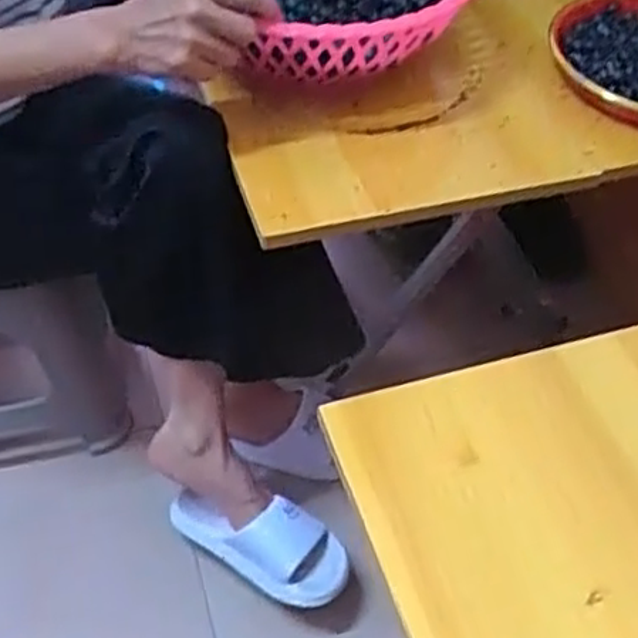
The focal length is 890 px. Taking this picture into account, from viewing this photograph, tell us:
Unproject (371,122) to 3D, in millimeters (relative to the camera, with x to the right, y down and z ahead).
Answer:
(47, -176, 788)

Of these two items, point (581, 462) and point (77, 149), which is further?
point (77, 149)

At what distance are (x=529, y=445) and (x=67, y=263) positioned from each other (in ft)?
1.714

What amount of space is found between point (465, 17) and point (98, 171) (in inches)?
15.83

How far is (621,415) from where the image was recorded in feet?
1.753

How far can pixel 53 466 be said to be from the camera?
44.23 inches

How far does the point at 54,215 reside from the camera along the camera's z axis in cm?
82.0

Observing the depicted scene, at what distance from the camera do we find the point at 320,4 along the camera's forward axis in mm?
813

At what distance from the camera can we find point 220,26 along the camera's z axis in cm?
69.1

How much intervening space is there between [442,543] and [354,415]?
9.5 centimetres

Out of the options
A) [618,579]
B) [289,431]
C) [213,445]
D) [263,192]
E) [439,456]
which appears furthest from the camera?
[289,431]

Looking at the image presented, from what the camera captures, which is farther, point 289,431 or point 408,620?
point 289,431

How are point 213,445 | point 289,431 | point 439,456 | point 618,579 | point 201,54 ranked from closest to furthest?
point 618,579 → point 439,456 → point 201,54 → point 213,445 → point 289,431

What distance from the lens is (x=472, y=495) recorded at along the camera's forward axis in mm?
541

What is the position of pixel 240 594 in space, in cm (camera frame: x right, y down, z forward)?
(-8.8, 31.0, 101.7)

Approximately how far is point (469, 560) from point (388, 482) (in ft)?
0.217

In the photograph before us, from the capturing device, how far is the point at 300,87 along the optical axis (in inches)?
32.03

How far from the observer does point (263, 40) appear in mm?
710

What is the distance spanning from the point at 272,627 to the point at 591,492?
57.8 cm

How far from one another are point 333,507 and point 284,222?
44.4 cm

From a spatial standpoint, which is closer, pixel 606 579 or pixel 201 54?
pixel 606 579

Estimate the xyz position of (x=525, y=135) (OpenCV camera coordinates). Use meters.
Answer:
(0.182, -0.162, 0.778)

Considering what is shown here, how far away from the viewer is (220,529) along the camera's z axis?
3.298 feet
